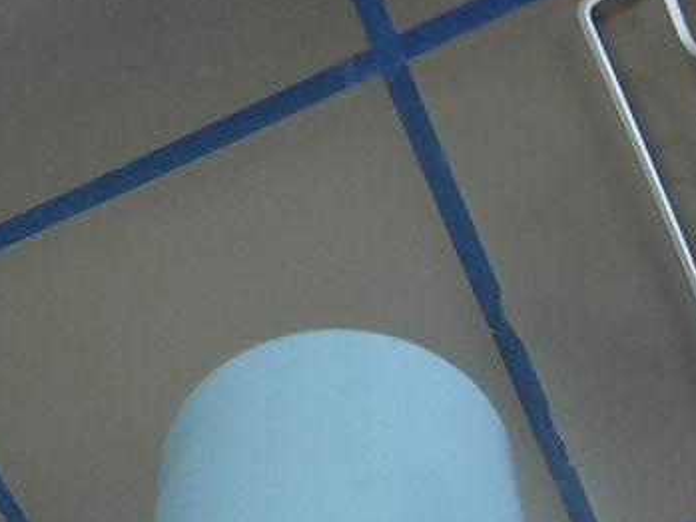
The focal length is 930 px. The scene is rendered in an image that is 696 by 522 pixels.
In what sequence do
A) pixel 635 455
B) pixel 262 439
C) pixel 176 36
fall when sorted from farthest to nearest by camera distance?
1. pixel 635 455
2. pixel 176 36
3. pixel 262 439

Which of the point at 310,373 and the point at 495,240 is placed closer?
the point at 310,373

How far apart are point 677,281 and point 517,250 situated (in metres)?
0.06

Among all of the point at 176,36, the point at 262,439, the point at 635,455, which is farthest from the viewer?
the point at 635,455

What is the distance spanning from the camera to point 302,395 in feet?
0.50

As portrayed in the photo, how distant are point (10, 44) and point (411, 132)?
15.7 cm

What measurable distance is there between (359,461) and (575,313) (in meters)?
0.25

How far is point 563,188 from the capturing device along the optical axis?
361 mm

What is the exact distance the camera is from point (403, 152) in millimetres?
360

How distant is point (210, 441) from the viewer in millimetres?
154

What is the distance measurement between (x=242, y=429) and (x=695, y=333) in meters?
0.27

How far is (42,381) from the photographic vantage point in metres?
0.39

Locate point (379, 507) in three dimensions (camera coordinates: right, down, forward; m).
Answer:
(0.005, 0.037, 0.137)

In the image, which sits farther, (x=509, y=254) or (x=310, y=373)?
(x=509, y=254)

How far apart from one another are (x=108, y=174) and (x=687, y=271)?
0.23 metres

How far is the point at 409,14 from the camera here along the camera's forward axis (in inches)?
13.63

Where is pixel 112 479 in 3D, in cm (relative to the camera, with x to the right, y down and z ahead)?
(-10.6, 9.8, 40.6)

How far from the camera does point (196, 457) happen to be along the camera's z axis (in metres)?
0.15

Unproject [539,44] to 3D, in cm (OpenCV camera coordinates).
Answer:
(6.8, -7.7, 34.7)

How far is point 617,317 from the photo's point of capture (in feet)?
1.23

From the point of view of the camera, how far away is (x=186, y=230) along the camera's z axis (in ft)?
1.22

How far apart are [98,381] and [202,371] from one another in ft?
0.15

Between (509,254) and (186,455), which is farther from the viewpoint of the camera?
(509,254)
